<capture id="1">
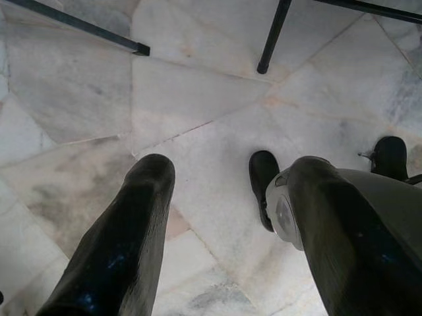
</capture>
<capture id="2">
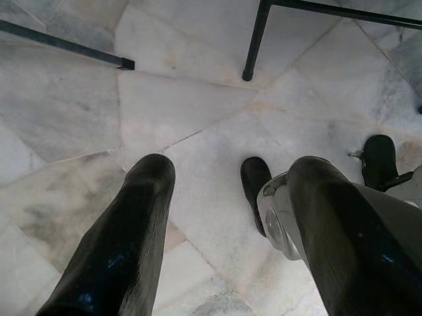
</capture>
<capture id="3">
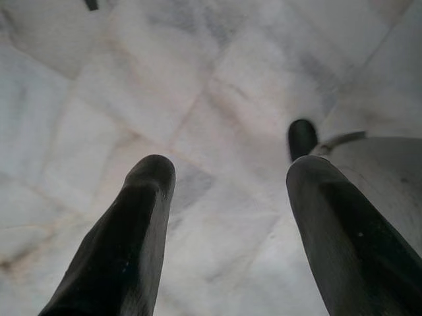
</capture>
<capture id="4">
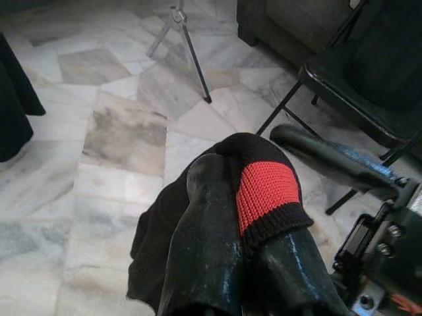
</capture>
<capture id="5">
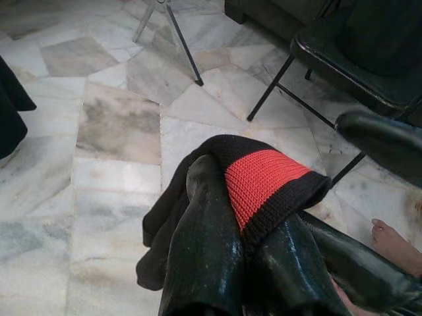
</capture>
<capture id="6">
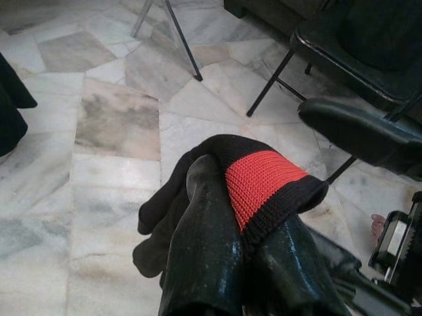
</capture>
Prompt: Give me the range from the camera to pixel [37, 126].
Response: ~943 millimetres

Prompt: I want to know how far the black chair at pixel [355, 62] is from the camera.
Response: ~731 millimetres

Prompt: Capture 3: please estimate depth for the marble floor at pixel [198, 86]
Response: ~595 millimetres

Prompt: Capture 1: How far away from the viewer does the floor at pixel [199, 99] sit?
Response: ~610 millimetres

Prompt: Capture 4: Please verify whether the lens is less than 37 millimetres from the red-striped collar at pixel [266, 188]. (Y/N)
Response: N

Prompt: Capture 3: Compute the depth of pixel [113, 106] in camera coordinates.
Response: ~614 millimetres

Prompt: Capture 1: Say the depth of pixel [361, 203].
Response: ~69 millimetres

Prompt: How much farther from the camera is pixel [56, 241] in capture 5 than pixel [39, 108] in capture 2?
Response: 159 millimetres

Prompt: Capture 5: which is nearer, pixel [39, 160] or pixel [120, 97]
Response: pixel [39, 160]

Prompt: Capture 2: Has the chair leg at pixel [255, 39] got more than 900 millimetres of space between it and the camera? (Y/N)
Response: N

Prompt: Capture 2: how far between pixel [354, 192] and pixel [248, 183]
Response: ~516 millimetres

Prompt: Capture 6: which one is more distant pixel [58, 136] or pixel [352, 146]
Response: pixel [58, 136]

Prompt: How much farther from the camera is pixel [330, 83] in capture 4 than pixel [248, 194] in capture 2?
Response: 182 millimetres

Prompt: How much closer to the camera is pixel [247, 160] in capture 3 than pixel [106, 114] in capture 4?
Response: 449 millimetres

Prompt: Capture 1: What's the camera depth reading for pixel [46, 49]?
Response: ~616 millimetres

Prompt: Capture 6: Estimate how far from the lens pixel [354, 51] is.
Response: ~733 millimetres

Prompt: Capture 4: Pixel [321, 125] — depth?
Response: ~1219 millimetres

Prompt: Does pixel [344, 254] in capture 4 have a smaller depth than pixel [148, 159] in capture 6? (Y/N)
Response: Y

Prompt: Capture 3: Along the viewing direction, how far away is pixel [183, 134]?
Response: ~613 millimetres

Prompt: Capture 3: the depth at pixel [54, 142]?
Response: ~637 millimetres

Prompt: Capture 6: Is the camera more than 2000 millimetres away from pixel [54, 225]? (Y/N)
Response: N

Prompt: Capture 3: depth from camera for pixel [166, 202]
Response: ~88 millimetres

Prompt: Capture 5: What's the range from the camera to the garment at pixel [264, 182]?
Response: ~67 millimetres

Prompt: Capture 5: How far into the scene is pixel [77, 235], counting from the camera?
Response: ~798 millimetres

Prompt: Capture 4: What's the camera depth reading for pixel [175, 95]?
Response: ~1177 millimetres

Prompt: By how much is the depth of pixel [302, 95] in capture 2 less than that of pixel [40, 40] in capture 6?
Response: 541 millimetres

